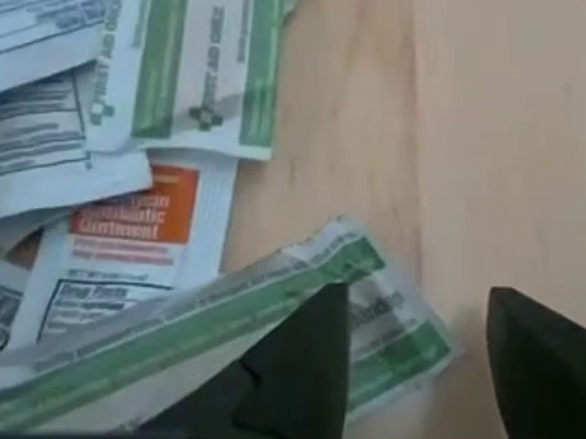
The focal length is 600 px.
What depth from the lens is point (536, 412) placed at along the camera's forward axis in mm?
80

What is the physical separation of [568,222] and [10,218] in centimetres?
10.6

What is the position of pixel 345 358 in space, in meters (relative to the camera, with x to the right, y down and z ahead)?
(0.008, 0.022, 0.096)

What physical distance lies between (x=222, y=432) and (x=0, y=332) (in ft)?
0.204

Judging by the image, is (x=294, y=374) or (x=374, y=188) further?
(x=374, y=188)

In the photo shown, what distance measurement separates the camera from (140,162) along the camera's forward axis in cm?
11.6

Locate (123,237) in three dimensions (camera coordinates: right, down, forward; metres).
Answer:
(-0.030, 0.003, 0.114)

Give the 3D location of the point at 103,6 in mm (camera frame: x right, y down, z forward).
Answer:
(-37, -42, 123)

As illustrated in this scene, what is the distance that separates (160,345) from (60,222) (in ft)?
0.096

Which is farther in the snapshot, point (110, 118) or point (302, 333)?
point (110, 118)

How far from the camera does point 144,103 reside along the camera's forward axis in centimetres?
11.9

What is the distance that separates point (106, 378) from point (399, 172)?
0.066 meters

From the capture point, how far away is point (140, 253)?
0.113 m

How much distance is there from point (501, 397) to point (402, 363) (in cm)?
1.9

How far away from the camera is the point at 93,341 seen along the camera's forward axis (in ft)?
0.350

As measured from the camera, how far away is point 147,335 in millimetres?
108

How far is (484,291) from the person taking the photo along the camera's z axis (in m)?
0.113

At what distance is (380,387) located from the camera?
106 millimetres

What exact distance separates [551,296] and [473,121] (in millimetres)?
40

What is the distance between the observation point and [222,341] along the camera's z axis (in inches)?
4.28

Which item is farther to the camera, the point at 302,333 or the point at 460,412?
the point at 460,412
